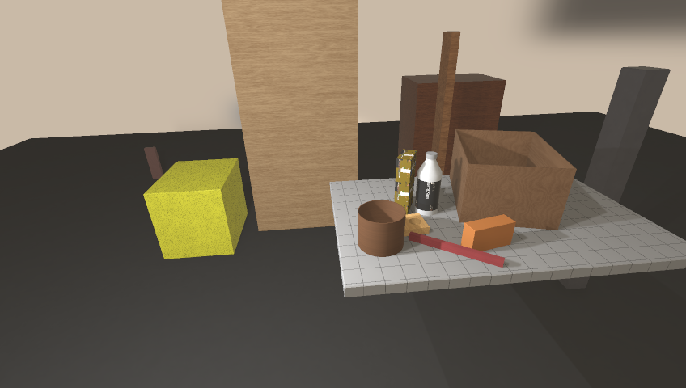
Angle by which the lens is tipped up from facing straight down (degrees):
64
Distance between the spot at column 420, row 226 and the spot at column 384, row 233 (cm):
15
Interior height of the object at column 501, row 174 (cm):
17
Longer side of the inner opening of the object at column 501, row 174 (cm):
32
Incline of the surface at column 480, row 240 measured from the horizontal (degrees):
90
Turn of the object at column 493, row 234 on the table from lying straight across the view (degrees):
18
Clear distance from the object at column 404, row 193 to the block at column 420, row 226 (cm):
3
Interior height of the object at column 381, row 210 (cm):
9
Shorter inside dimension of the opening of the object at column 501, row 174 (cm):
24
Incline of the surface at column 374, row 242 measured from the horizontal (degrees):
89
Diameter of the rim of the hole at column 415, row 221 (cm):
3
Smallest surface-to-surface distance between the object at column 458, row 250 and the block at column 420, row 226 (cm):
1
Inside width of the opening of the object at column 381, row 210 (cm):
11
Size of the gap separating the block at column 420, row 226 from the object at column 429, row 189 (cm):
3
